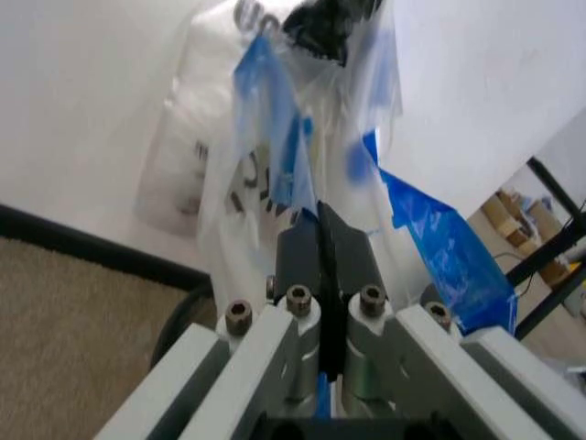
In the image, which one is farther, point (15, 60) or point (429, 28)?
point (429, 28)

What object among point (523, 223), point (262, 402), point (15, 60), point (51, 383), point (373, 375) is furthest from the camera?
point (523, 223)

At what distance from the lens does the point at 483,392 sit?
56 millimetres

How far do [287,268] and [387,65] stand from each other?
317 millimetres

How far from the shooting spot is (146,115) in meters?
0.414

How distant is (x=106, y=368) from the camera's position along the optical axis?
475 millimetres

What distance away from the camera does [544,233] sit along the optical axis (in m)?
2.749

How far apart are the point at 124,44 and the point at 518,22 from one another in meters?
0.554

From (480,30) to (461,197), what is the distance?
0.279 metres

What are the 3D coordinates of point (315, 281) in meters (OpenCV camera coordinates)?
(0.008, 0.015, 0.097)

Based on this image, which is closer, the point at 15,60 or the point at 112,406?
the point at 15,60

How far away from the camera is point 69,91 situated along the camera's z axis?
0.380m

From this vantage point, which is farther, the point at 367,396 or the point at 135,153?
the point at 135,153

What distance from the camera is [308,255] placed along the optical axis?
4.34 inches

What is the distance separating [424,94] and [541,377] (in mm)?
486

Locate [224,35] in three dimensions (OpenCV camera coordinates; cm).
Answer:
(-8.0, -16.3, 35.0)

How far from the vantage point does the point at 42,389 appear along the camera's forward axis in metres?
0.415

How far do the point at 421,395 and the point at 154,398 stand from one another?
58 mm

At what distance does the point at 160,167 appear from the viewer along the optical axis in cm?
39.5

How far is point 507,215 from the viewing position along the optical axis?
2.717 meters

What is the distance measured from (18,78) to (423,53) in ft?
1.778

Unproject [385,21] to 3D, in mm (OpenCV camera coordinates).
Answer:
(112, -178, 355)

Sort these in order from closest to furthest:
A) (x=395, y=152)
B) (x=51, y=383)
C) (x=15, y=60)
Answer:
(x=15, y=60) < (x=51, y=383) < (x=395, y=152)
